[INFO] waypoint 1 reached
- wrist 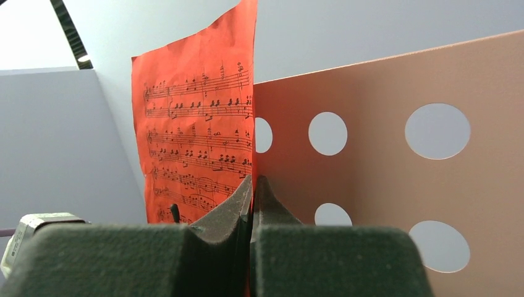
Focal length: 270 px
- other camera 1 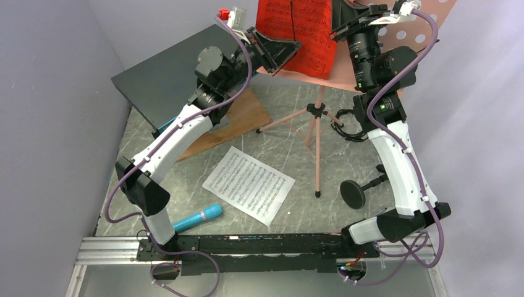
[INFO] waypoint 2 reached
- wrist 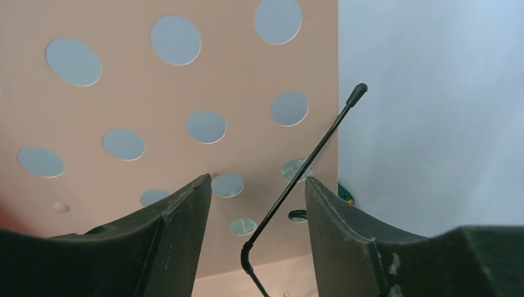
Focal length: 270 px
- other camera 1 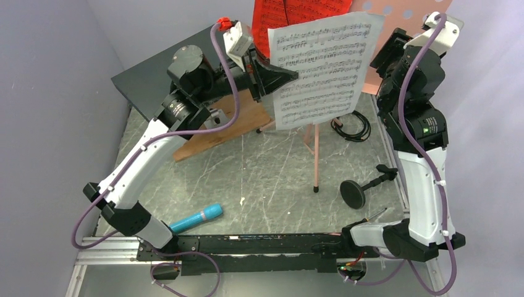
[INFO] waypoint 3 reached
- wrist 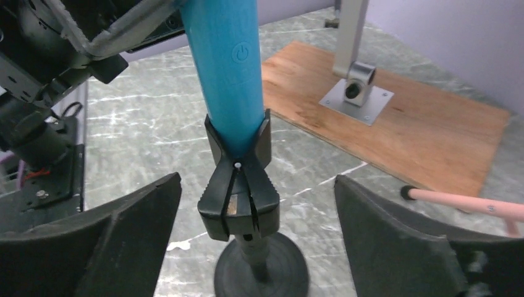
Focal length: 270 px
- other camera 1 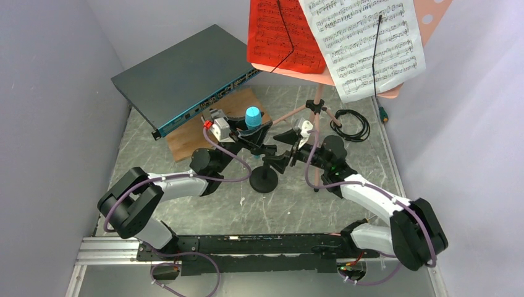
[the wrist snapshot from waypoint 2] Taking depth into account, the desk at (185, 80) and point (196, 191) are 5.1 cm apart.
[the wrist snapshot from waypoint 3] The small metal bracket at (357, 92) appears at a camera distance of 43.9 cm.
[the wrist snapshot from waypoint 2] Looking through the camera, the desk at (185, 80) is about 12.4 cm away.
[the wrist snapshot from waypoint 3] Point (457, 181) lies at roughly 36.6 cm from the camera.
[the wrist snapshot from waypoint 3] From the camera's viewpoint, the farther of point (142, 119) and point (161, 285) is point (142, 119).
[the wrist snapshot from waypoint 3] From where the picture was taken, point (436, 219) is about 34.6 cm away.
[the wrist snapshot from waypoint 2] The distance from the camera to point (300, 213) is 19.0 cm.
